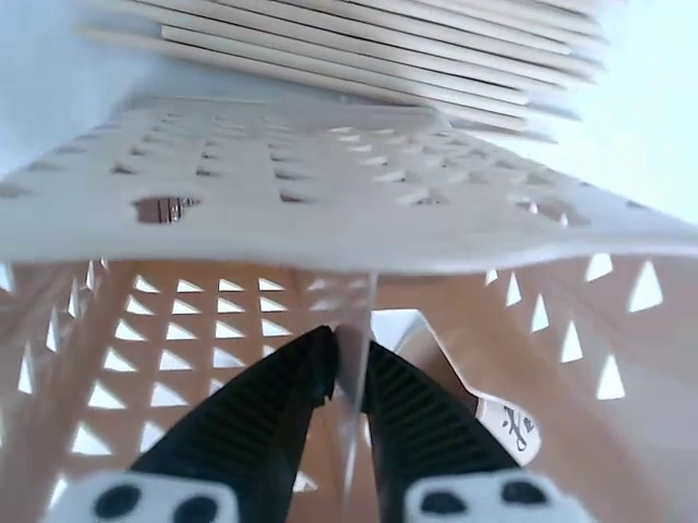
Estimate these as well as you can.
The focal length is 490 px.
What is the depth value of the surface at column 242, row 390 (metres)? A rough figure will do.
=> 0.10 m
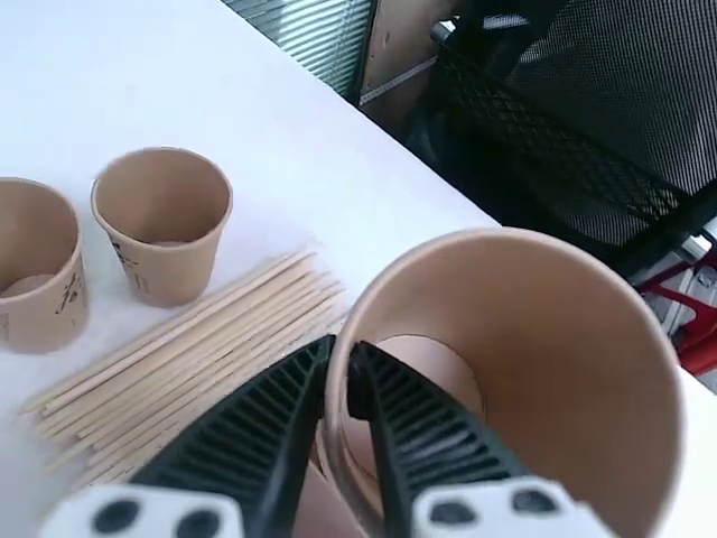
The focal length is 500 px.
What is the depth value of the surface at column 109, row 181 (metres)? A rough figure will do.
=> 0.27 m
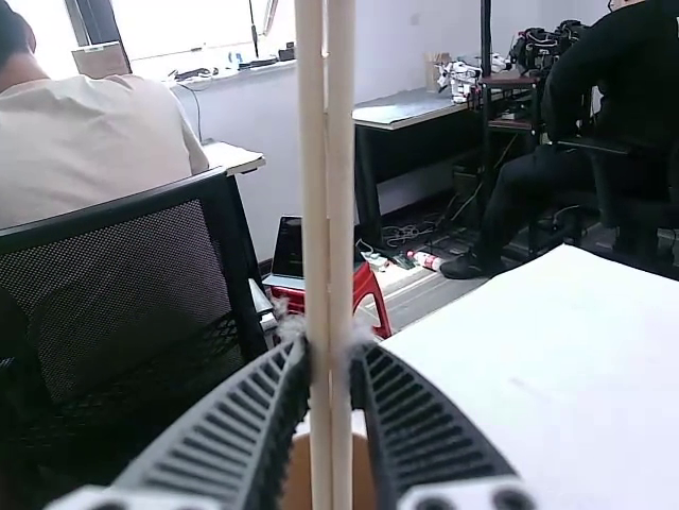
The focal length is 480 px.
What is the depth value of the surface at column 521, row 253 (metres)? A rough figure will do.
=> 2.12 m
